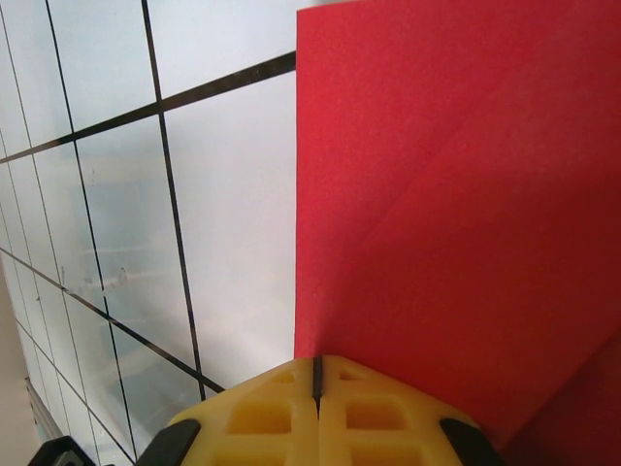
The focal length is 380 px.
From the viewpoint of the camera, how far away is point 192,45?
0.352 ft

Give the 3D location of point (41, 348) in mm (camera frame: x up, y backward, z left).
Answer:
(-120, -411, 291)

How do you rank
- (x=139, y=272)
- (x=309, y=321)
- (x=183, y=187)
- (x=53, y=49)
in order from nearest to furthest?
(x=309, y=321), (x=183, y=187), (x=139, y=272), (x=53, y=49)

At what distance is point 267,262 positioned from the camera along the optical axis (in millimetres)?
104

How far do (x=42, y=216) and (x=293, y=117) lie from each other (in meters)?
0.277

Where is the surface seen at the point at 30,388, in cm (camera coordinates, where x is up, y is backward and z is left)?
(-22.2, -55.7, 41.0)

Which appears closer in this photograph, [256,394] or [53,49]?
[256,394]

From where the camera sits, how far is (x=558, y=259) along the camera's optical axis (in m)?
0.056

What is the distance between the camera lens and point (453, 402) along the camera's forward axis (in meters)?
0.071

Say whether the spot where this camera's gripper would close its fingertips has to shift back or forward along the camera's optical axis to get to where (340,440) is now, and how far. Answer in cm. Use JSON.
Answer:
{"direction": "back", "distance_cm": 3.5}

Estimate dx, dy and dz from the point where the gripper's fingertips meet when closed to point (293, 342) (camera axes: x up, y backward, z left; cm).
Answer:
(0.6, -0.9, 0.7)

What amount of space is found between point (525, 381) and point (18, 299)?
554 millimetres

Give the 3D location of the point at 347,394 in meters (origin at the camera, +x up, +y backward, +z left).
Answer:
(-0.029, -0.071, -0.007)

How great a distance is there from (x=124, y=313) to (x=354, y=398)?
16.2 cm

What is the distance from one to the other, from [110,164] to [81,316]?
0.465ft

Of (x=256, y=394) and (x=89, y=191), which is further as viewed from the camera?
(x=89, y=191)

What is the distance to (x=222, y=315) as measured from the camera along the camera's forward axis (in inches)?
4.96

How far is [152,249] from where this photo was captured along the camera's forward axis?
15.4cm

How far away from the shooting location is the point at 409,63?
64 millimetres

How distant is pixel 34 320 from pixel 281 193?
43.6 cm

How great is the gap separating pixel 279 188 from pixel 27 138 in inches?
10.30

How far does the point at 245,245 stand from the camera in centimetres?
10.9

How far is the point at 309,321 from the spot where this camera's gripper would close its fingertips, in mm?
14

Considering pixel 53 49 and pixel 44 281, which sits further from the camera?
pixel 44 281

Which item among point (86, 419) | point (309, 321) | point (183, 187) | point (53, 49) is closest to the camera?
point (309, 321)

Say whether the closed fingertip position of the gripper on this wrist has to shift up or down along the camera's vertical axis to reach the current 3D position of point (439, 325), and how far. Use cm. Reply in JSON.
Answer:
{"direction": "up", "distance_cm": 1.8}

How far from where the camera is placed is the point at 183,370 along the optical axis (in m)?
0.157
